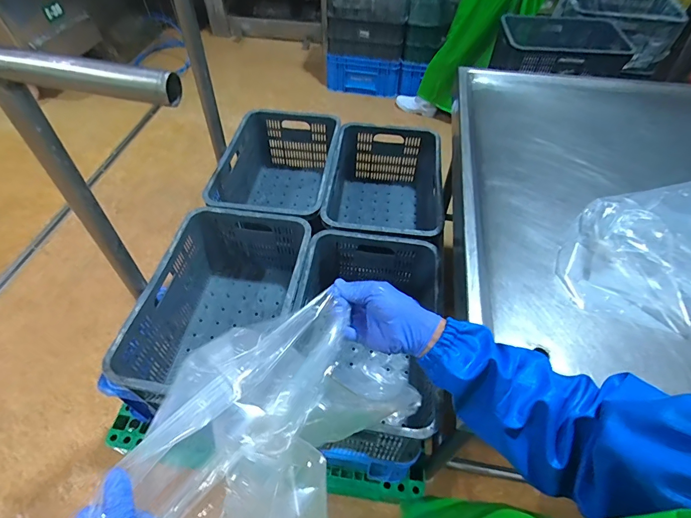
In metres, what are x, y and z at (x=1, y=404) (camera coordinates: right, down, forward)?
(-1.253, 0.528, 1.406)

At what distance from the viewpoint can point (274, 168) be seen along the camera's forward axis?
1654mm

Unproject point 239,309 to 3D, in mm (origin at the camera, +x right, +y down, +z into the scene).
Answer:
(-327, 155, 1195)

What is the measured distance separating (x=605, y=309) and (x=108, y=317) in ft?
5.760

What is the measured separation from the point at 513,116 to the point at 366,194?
0.620 m

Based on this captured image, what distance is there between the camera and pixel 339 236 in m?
1.109

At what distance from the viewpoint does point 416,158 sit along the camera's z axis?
1515mm

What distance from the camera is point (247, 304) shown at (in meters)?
1.203

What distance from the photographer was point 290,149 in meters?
1.599

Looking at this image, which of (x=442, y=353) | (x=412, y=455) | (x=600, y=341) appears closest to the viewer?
(x=442, y=353)

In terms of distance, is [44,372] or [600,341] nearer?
[600,341]

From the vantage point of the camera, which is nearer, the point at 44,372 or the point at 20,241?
the point at 44,372

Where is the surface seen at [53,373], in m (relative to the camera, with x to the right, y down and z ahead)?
(-1.120, 0.440, 1.479)

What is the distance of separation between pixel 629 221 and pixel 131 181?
2.306 metres

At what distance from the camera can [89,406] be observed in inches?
55.30

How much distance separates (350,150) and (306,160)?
0.685 ft

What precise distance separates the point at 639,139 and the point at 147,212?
210.9 cm

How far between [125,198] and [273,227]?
1410 millimetres

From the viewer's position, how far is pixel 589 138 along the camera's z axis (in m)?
1.125

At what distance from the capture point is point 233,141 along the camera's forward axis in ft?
4.634

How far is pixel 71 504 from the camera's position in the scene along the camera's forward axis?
121.0 cm

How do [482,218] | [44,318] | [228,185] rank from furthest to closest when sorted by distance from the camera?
[44,318] > [228,185] > [482,218]

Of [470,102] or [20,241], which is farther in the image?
[20,241]
